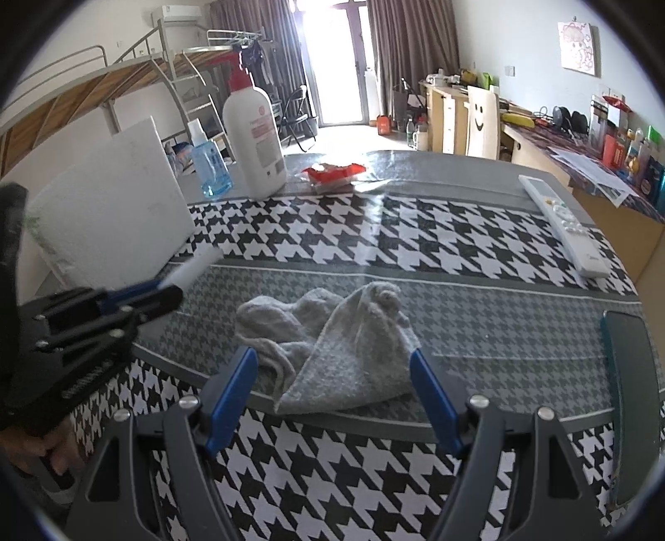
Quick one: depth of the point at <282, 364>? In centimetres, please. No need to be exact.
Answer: Approx. 14 centimetres.
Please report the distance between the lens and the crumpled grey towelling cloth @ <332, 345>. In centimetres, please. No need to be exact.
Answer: Approx. 14 centimetres.
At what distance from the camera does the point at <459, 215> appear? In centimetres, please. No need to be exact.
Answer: Approx. 24 centimetres.
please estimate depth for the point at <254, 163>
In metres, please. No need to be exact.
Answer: Approx. 0.27 metres.
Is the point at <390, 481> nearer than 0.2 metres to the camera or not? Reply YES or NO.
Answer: YES.
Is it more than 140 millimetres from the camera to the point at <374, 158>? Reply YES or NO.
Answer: YES.
